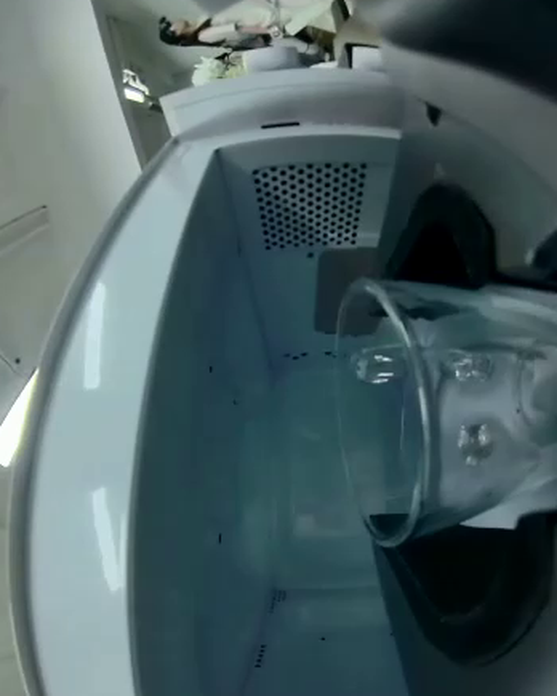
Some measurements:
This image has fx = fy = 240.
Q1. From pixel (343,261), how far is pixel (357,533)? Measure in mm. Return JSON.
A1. {"result_mm": 280}

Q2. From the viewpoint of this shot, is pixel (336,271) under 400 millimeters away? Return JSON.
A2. {"result": true}

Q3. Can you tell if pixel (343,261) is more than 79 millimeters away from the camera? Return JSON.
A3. {"result": true}

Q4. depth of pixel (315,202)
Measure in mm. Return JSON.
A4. {"result_mm": 152}

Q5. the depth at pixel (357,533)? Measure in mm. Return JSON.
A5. {"result_mm": 219}

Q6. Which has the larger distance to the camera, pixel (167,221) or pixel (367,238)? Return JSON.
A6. {"result": "pixel (367,238)"}

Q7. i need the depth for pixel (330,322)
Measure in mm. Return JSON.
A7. {"result_mm": 261}

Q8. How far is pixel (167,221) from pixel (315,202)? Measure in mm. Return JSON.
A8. {"result_mm": 108}

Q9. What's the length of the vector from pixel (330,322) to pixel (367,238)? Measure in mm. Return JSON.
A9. {"result_mm": 103}

